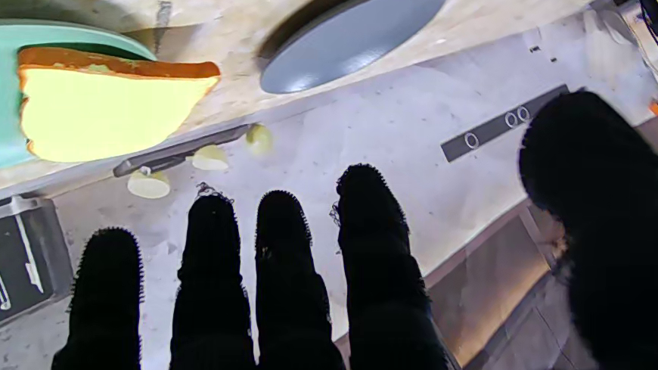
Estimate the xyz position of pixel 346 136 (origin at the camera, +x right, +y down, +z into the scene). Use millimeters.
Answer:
(28, -78, 655)

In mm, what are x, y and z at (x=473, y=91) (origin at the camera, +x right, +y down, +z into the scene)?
(282, -184, 800)

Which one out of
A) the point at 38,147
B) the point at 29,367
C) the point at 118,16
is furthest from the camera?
the point at 29,367

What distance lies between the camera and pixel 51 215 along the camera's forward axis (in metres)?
0.42

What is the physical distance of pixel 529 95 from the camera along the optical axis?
34.11 inches

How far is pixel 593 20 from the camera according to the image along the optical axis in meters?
0.91

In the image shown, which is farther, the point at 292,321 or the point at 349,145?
the point at 349,145

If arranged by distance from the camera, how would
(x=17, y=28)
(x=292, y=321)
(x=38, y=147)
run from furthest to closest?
(x=38, y=147) → (x=17, y=28) → (x=292, y=321)

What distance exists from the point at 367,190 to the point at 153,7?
171mm

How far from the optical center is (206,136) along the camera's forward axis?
52.8 cm

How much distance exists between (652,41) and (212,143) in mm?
1183

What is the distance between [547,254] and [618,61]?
1.713 feet

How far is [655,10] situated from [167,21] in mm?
1376

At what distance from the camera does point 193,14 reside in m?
0.24

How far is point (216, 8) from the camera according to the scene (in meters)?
0.24

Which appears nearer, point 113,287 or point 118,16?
point 113,287

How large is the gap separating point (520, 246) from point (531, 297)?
0.08m

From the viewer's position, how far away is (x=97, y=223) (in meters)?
0.44

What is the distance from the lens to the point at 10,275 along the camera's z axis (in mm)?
396

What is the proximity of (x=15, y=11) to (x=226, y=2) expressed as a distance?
0.11m

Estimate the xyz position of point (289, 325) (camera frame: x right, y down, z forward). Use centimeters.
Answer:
(-1.0, 3.5, 10.8)

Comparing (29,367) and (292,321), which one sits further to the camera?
(29,367)

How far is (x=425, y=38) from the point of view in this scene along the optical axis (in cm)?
54.5
